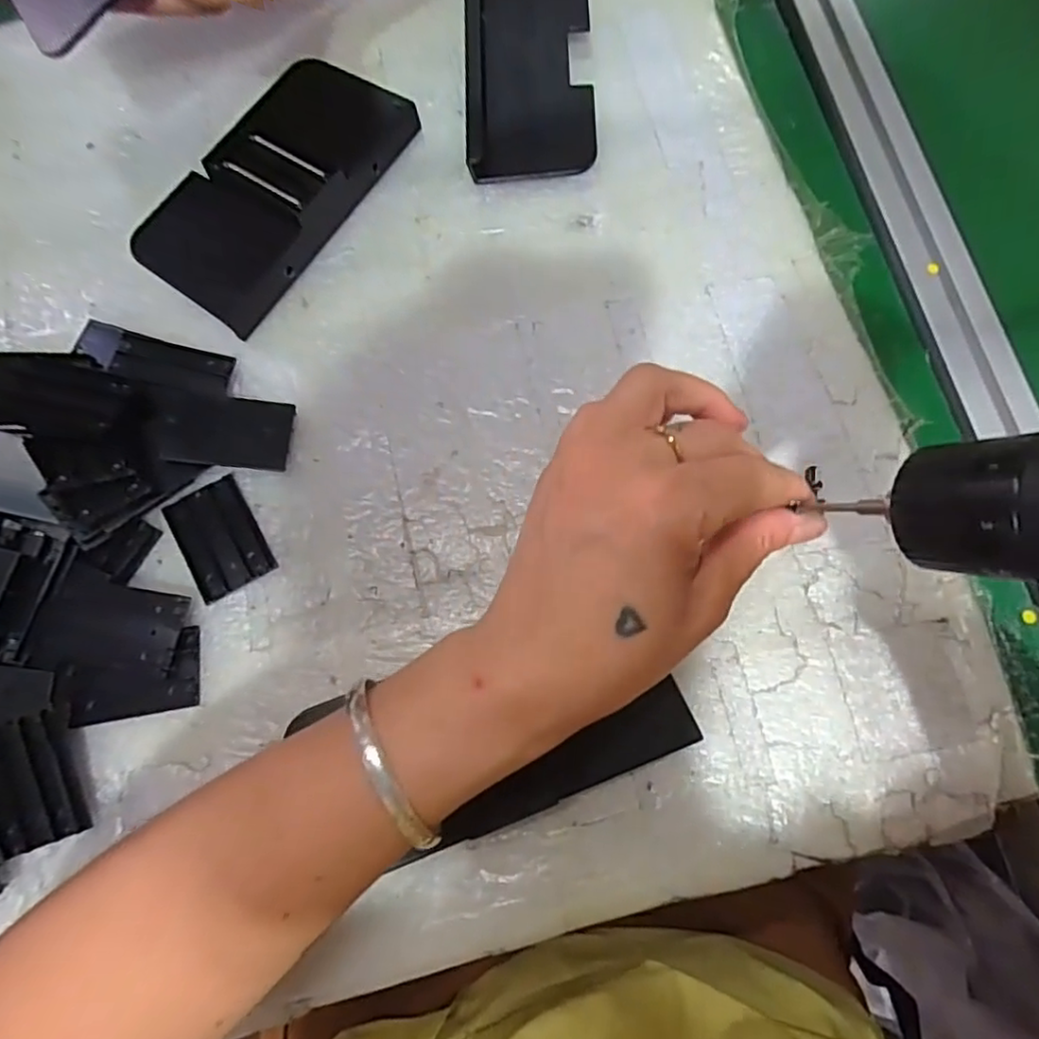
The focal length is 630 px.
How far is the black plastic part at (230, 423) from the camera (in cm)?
30.5
